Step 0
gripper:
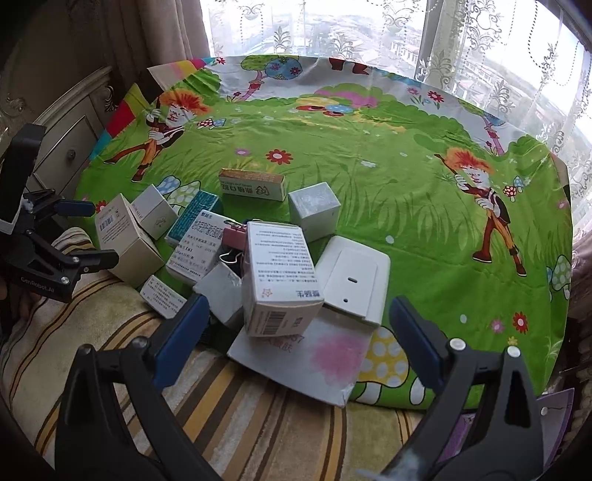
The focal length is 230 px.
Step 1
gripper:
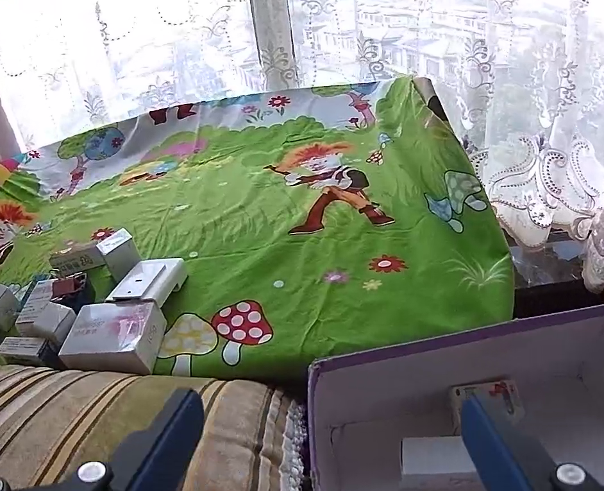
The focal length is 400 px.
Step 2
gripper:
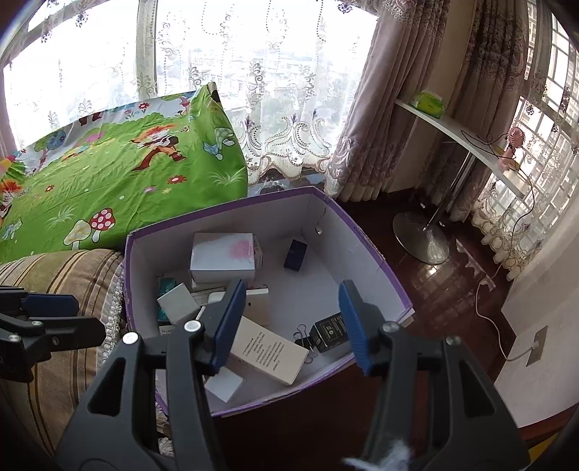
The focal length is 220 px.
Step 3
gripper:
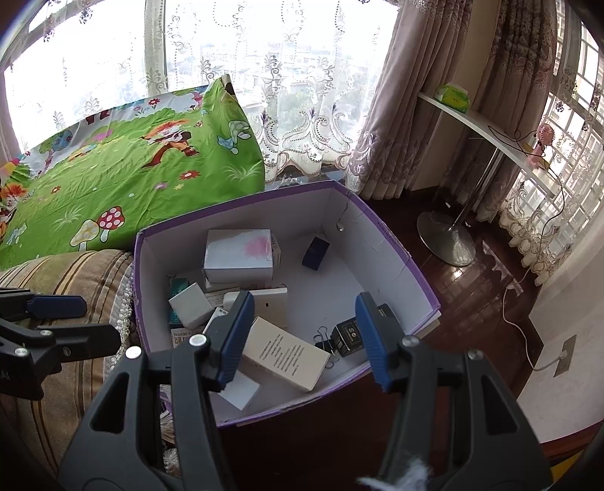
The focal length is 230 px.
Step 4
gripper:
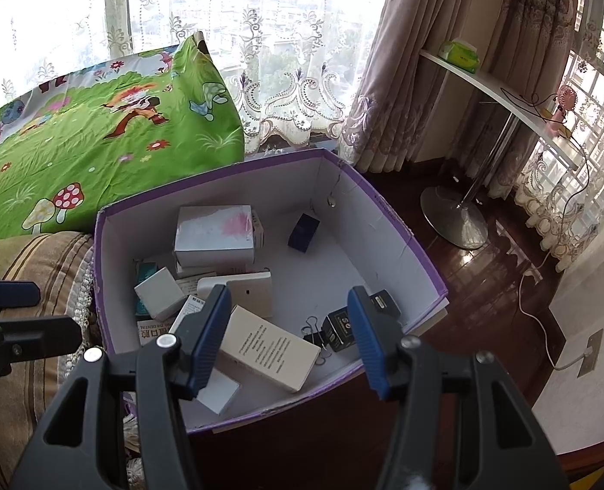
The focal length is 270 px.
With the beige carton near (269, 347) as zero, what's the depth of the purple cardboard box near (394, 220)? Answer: Relative to the beige carton near (269, 347), the purple cardboard box near (394, 220) is further back by 38 millimeters.
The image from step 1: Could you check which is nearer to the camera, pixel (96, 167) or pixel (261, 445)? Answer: Of pixel (96, 167) and pixel (261, 445), the one in front from the camera's view is pixel (261, 445).
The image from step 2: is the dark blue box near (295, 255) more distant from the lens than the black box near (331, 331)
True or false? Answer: True.
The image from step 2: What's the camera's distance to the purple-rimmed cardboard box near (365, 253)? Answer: The range from the camera to the purple-rimmed cardboard box near (365, 253) is 300 millimeters.
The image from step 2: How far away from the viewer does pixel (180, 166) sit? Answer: Seen from the camera, pixel (180, 166) lies at a depth of 375 millimeters.
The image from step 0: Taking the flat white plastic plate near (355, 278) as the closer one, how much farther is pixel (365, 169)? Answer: The camera's distance to pixel (365, 169) is greater than its distance to the flat white plastic plate near (355, 278) by 123 millimeters.
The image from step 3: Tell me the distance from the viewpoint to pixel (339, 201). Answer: Pixel (339, 201) is at a depth of 360 millimeters.
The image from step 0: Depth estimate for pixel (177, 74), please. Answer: In camera coordinates, pixel (177, 74) has a depth of 384 millimeters.
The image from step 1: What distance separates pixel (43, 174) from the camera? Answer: Relative to the camera, pixel (43, 174) sits at a depth of 728 millimeters.
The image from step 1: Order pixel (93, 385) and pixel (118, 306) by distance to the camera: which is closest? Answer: In the comparison between pixel (93, 385) and pixel (118, 306), the closer to the camera is pixel (93, 385).
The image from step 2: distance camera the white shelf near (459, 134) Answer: Measured from the camera, the white shelf near (459, 134) is 650 millimeters away.
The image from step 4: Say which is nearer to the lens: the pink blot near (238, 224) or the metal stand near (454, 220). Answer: Of the two, the pink blot near (238, 224) and the metal stand near (454, 220), the one nearest the camera is the pink blot.
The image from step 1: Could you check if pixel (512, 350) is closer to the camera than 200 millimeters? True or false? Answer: False.
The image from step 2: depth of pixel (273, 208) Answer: The scene depth at pixel (273, 208) is 351 millimeters.
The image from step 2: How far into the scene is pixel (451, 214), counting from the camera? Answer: As far as I can tell, pixel (451, 214) is 1307 millimeters from the camera.
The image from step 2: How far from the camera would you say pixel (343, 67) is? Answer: The camera sees pixel (343, 67) at a depth of 791 millimeters.
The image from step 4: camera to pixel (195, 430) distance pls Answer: Pixel (195, 430) appears at a camera distance of 138 millimeters.
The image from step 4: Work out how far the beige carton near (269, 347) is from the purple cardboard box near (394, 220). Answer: The real-world distance between the beige carton near (269, 347) and the purple cardboard box near (394, 220) is approximately 188 millimeters.
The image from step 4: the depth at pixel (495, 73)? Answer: As far as I can tell, pixel (495, 73) is 901 millimeters from the camera.
